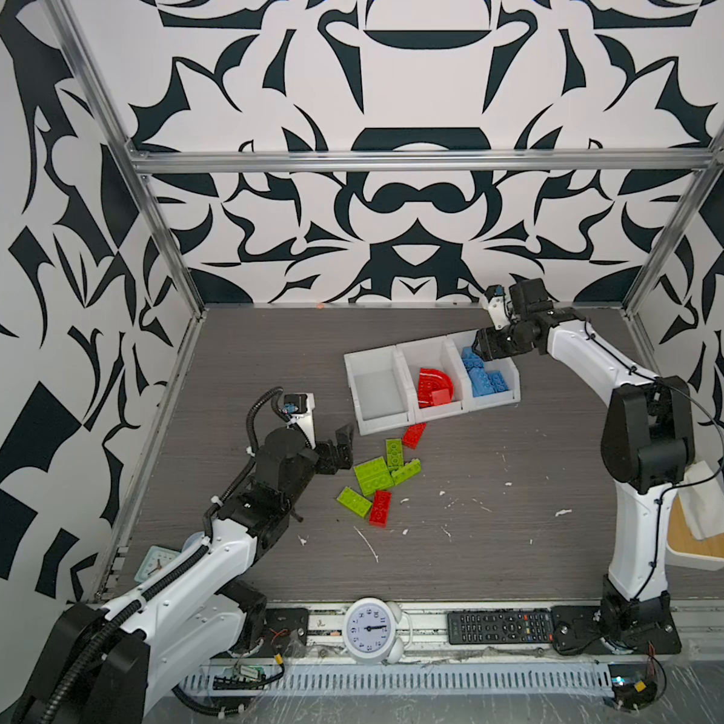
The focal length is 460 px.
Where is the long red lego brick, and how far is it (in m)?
(412, 437), 0.978 m
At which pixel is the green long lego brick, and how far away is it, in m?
(394, 446), 0.948 m
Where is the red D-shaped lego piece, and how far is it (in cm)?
(434, 387), 103.8 cm
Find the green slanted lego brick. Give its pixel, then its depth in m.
(411, 470), 0.929 m
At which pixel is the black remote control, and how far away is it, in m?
(470, 626), 0.747 m
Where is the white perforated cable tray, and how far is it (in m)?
(540, 675), 0.723 m
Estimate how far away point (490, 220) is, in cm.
109.1
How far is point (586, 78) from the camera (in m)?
0.852
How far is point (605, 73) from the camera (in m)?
0.845
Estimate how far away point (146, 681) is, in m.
0.430
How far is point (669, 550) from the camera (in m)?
0.792
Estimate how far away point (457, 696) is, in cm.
70.7
